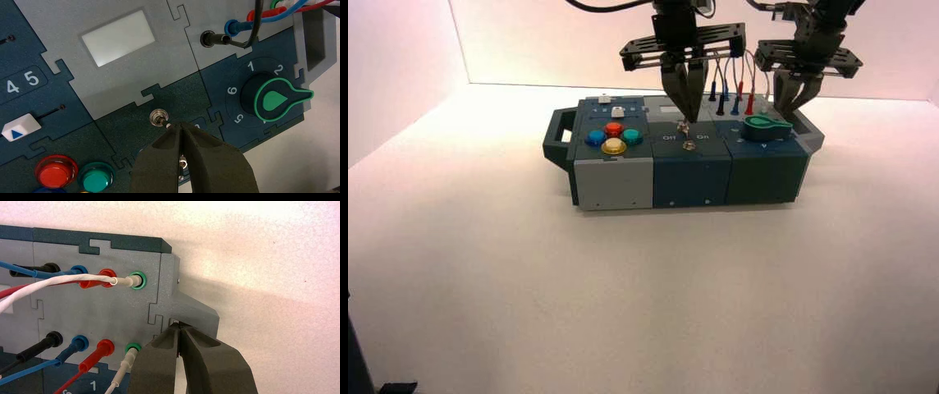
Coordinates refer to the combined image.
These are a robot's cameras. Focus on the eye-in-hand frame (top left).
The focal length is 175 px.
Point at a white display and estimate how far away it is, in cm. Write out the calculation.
Pixel: (118, 36)
Opposite edges: (89, 51), (148, 24)
Span in the image = √((148 − 89)² + (51 − 24)²) = 65 px
Physical span ≈ 4.9 cm
Depth = focal length × physical span ÷ span in the image = 175 × 4.9 ÷ 65 = 13.2 cm
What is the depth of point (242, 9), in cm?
14.4
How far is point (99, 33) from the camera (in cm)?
12.6
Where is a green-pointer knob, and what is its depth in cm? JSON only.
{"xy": [276, 100], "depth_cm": 15.6}
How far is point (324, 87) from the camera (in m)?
0.284
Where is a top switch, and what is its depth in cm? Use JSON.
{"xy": [157, 117], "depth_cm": 15.6}
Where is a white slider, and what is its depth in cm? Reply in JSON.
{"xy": [21, 126], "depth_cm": 11.9}
